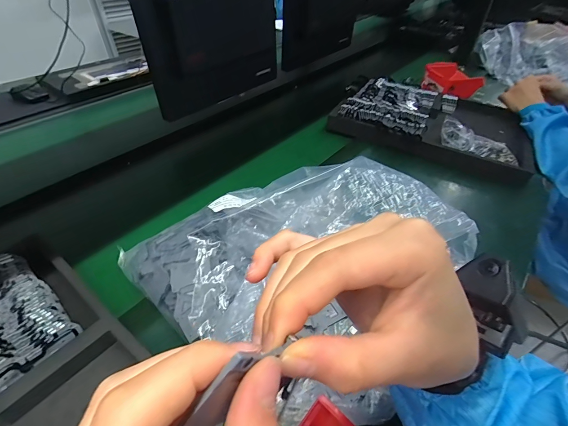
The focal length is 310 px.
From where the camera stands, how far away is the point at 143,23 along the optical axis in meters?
0.551

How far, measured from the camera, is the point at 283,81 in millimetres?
931

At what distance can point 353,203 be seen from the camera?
280mm

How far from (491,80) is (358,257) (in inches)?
43.32

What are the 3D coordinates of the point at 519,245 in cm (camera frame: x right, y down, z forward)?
(58.1, 7.9, 76.3)

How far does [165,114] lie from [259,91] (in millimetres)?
344

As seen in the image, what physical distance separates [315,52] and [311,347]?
3.344ft

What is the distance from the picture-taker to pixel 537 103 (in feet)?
2.282

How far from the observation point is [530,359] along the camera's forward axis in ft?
0.927

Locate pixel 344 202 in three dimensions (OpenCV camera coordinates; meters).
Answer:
(0.055, -0.010, 0.281)

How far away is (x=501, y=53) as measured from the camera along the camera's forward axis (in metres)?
0.915

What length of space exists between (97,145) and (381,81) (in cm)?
78.7

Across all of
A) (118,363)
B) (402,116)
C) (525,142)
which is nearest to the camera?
(118,363)

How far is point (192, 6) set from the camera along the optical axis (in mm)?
578

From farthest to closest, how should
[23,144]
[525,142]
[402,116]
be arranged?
[23,144], [402,116], [525,142]

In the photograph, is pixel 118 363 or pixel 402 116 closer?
pixel 118 363

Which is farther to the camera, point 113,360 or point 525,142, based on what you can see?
point 525,142

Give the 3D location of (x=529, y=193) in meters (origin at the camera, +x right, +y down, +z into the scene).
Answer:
(0.497, -0.039, 0.627)

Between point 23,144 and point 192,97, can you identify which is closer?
point 192,97

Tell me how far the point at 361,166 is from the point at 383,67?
3.935 feet

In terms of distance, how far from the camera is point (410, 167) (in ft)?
2.174

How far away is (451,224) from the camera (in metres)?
0.268

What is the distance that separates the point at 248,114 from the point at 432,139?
1.804 ft
